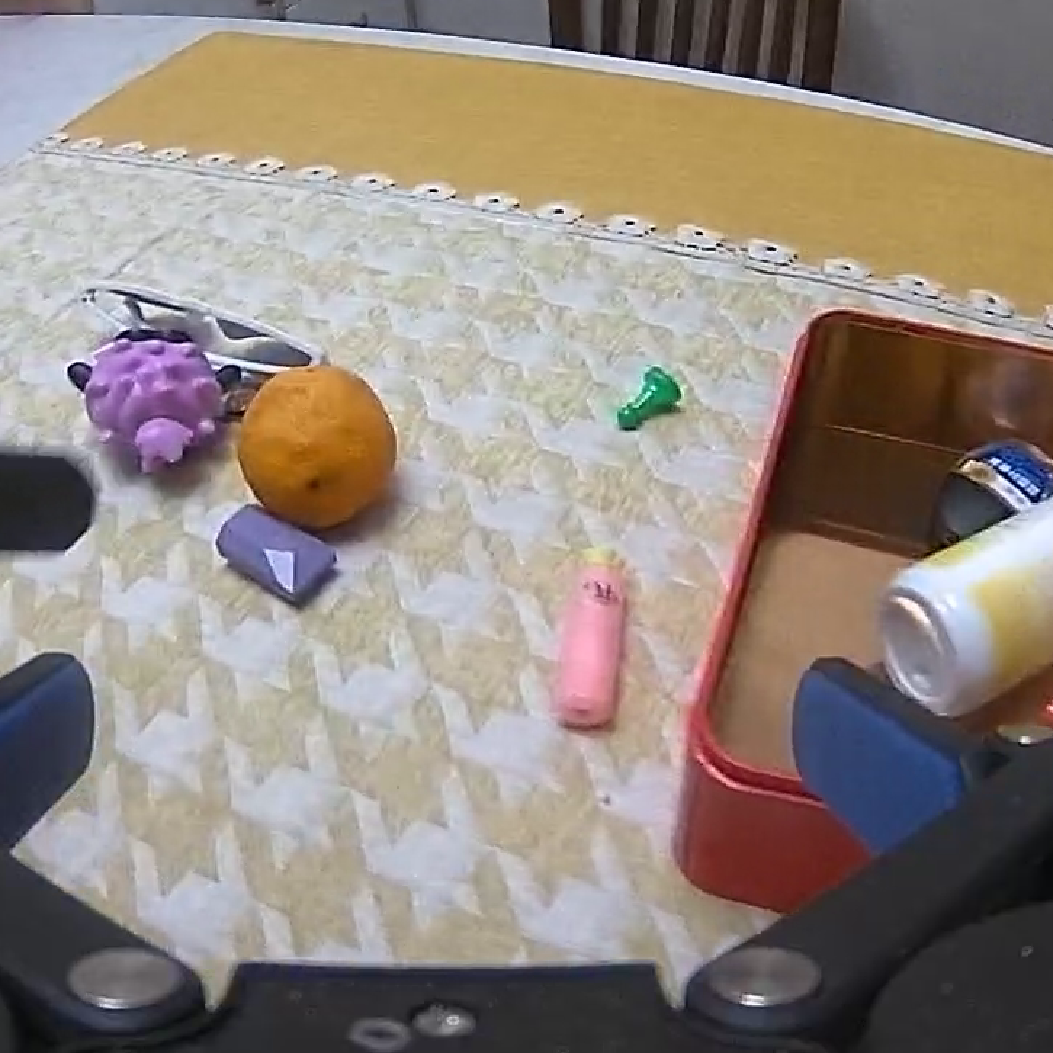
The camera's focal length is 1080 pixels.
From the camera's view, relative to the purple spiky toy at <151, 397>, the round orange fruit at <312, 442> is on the right.
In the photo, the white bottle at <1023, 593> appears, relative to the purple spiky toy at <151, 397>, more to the right.
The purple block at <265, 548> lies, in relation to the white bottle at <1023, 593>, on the left side of it in the image.
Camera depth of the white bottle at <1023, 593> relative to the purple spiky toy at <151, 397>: closer.
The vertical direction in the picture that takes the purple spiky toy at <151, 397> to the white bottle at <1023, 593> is down.
